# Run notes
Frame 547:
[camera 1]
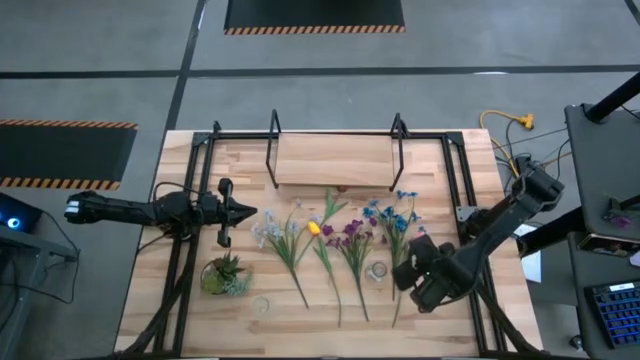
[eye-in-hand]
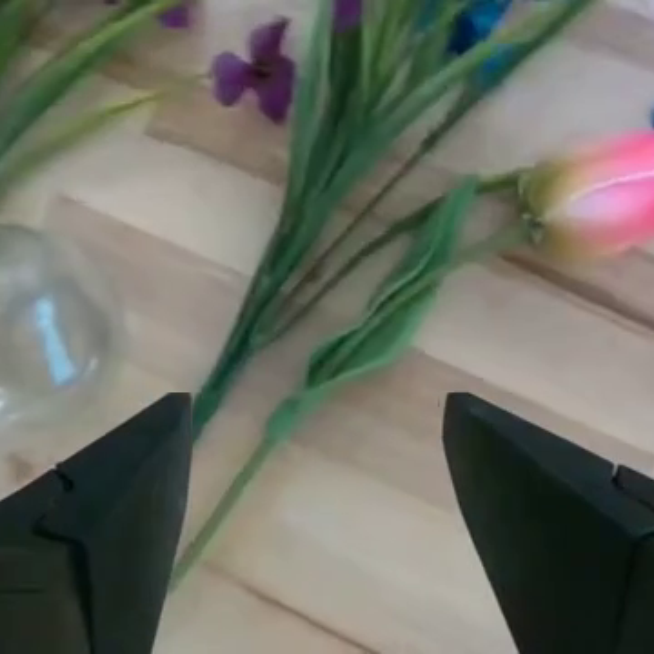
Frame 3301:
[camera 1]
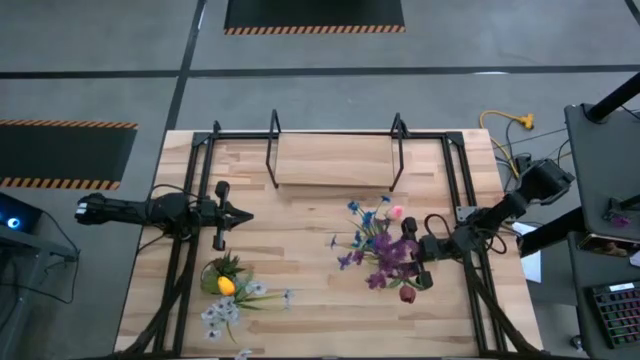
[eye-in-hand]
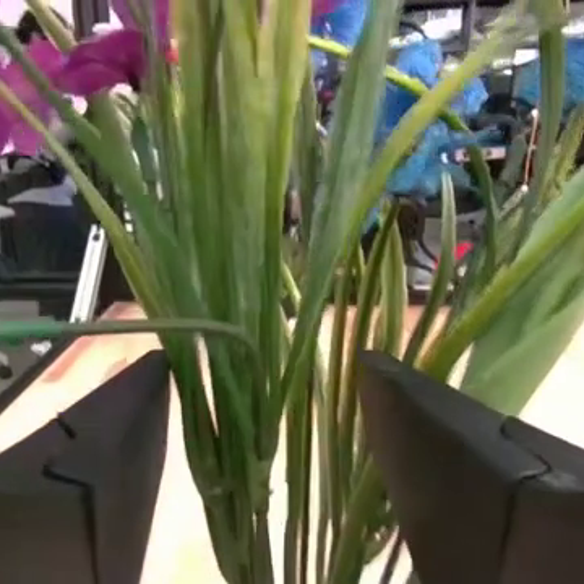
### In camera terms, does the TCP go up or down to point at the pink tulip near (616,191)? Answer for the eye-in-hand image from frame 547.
In the camera picture, the vertical way to aim at the pink tulip near (616,191) is up.

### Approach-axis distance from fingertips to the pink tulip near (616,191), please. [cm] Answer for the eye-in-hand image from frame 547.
Along the tool axis, the pink tulip near (616,191) sits beyond the tool tip by 6.5 cm.

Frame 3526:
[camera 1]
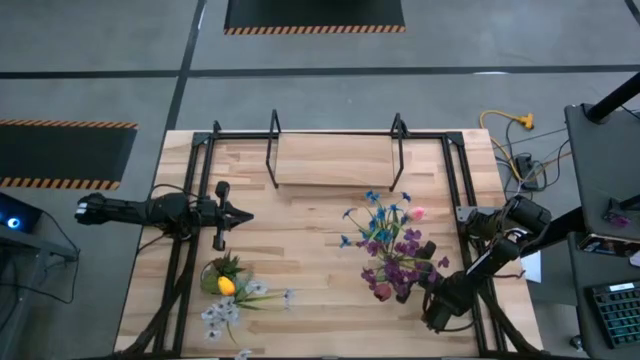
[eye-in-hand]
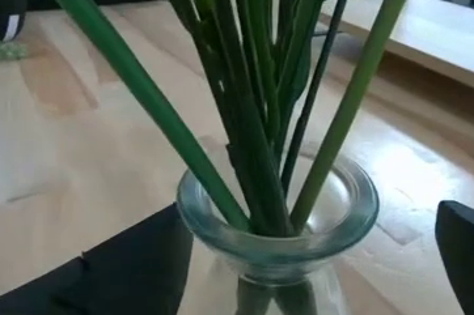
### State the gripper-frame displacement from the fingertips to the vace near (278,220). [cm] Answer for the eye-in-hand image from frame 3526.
The move that takes the tool tip to the vace near (278,220), in its own frame, is 1.2 cm left, 1.0 cm up and 1.6 cm back.

